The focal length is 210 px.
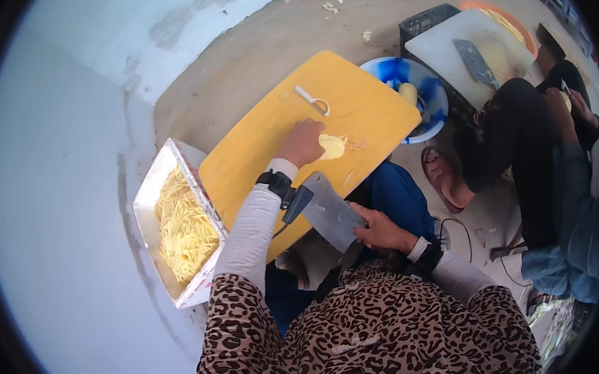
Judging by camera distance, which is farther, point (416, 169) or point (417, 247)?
point (416, 169)

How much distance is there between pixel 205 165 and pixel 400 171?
580 millimetres

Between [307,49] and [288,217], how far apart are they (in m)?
0.99

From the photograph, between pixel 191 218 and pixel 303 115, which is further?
pixel 191 218

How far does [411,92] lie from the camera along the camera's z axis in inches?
25.33

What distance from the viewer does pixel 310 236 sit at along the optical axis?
74.9 centimetres

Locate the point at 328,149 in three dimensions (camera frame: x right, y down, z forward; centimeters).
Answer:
(7.0, -8.9, 49.2)

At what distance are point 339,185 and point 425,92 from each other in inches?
22.37

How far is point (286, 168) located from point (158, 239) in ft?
2.56

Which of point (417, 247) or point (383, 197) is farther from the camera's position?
point (383, 197)

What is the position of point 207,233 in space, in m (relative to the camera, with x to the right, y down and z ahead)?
(-0.306, 0.157, 0.641)

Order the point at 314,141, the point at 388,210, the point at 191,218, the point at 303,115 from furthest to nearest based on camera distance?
the point at 191,218 → the point at 303,115 → the point at 388,210 → the point at 314,141

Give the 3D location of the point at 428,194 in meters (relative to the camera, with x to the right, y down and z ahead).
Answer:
(0.463, 0.031, 0.654)

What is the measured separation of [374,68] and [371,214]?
1.975ft

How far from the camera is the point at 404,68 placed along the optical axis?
0.65 m

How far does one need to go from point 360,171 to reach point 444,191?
14.11 inches

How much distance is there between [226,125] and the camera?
1.03 m

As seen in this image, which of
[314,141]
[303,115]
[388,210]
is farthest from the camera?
[303,115]

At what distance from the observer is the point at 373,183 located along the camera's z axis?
0.49 metres

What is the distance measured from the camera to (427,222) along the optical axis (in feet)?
1.49

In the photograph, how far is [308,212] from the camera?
0.49 m

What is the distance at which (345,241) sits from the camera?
17.48 inches

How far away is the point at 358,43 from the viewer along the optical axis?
2.716 ft
